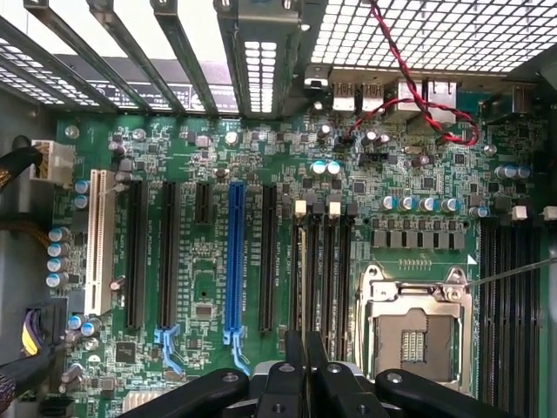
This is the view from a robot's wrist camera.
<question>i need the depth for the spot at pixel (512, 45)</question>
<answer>roughly 162 millimetres</answer>
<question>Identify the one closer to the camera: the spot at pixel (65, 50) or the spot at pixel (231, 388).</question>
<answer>the spot at pixel (231, 388)</answer>
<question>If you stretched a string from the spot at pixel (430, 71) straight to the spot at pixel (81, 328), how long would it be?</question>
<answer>roughly 252 millimetres</answer>
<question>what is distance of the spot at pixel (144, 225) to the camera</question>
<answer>roughly 214 millimetres</answer>
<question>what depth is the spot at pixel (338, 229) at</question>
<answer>roughly 220 millimetres</answer>
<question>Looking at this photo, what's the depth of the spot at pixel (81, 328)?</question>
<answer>roughly 204 millimetres</answer>
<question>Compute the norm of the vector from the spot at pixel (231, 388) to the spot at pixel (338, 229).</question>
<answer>roughly 146 millimetres</answer>
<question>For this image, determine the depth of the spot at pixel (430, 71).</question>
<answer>roughly 190 millimetres</answer>
